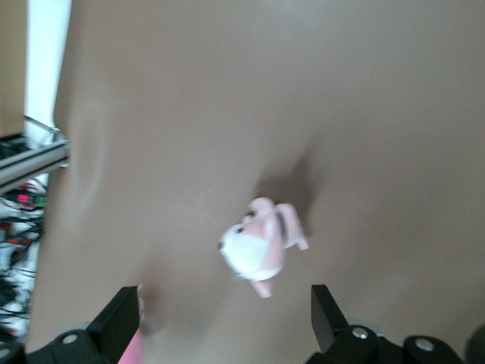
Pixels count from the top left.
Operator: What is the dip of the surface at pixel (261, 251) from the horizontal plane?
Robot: 32 degrees.
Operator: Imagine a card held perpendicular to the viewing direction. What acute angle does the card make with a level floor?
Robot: 26 degrees.
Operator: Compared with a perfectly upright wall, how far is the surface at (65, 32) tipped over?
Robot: 90 degrees.
